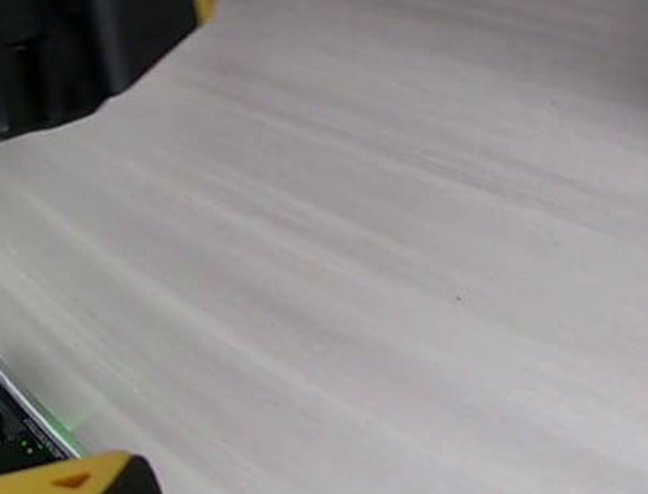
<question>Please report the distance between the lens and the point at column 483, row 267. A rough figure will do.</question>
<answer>21 centimetres.</answer>
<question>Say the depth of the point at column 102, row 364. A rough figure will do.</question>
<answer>35 centimetres.</answer>
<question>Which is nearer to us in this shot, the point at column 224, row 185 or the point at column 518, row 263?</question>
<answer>The point at column 518, row 263.</answer>
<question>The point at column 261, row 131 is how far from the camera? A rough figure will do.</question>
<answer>26 centimetres.</answer>
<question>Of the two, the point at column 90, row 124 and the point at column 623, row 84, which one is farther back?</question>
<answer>The point at column 90, row 124.</answer>
